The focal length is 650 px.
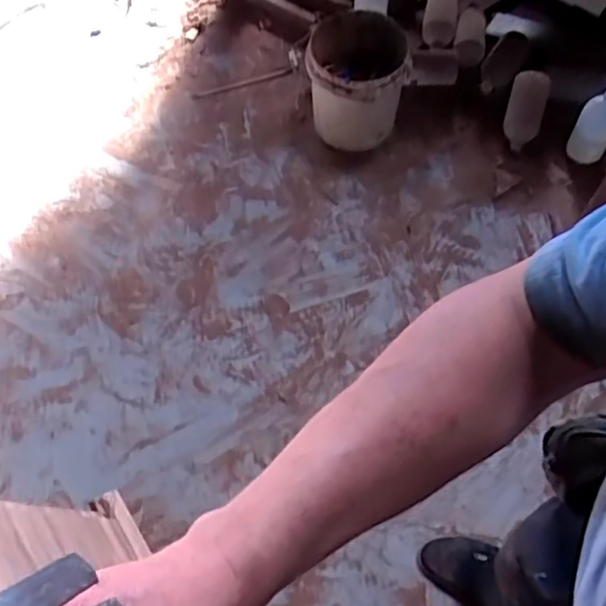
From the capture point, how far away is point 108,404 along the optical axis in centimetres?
137.6

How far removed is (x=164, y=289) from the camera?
1502mm

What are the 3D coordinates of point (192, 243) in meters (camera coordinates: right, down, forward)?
(-0.270, -0.144, 1.566)

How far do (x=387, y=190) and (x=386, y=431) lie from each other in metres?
1.359

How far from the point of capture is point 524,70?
1.670 m

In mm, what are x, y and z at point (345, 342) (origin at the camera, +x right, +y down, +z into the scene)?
(94, 88, 1447)

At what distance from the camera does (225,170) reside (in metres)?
1.667

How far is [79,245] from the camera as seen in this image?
1.540 m

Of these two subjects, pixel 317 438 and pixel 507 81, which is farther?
pixel 507 81

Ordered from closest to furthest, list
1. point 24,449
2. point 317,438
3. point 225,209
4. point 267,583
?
1. point 267,583
2. point 317,438
3. point 24,449
4. point 225,209

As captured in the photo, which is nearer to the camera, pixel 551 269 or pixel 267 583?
pixel 267 583

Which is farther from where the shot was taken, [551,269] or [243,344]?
[243,344]

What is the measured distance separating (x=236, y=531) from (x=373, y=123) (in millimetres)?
1393

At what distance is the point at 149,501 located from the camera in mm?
1283

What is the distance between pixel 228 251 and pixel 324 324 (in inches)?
11.78

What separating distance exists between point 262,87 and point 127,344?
31.97 inches

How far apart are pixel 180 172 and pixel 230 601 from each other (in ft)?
4.841

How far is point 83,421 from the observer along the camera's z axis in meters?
1.368

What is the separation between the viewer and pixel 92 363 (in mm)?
1411

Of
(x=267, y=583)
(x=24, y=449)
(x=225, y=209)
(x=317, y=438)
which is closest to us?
(x=267, y=583)

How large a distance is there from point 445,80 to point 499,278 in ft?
4.926

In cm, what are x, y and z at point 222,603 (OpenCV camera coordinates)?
(-3.5, 13.1, 28.2)

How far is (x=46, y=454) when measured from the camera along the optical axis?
1.325m
